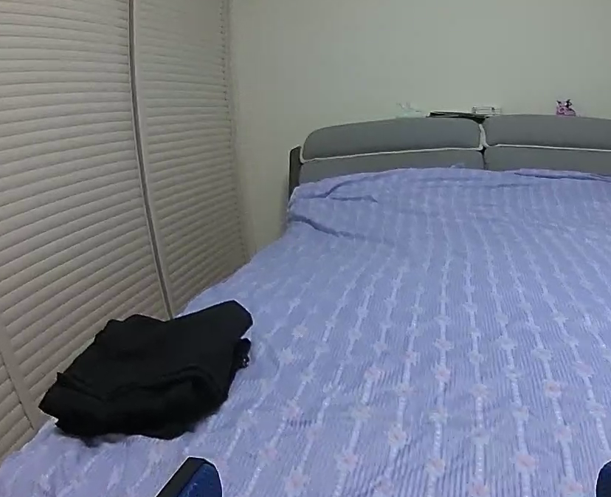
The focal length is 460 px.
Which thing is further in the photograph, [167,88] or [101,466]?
[167,88]

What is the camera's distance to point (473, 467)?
0.41 meters

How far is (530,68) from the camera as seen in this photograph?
208.9 centimetres

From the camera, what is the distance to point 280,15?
248.6cm

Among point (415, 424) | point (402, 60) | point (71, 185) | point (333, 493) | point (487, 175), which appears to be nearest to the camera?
point (333, 493)

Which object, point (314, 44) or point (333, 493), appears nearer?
point (333, 493)

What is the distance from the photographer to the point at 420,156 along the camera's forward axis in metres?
2.09

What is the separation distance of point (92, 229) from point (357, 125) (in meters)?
1.41

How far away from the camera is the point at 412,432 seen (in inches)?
19.27

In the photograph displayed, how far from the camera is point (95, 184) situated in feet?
5.13

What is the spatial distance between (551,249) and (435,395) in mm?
738

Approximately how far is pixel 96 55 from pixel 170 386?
4.819ft

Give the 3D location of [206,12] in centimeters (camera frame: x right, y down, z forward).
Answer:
(-62.1, -134.8, 231.3)

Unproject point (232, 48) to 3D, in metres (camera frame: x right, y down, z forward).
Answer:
(-0.505, -1.246, 2.629)

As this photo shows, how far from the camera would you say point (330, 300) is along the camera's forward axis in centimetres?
93.8

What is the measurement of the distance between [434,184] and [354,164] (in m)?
0.50

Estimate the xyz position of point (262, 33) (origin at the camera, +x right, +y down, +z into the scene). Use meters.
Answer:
(-0.318, -1.302, 2.546)

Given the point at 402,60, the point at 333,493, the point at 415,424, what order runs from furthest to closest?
1. the point at 402,60
2. the point at 415,424
3. the point at 333,493

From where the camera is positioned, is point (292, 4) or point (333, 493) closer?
point (333, 493)

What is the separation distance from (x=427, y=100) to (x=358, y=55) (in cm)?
46.7

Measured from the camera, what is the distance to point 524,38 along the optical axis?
6.766 ft

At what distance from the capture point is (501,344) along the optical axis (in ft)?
2.13

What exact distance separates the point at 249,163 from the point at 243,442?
2379 millimetres
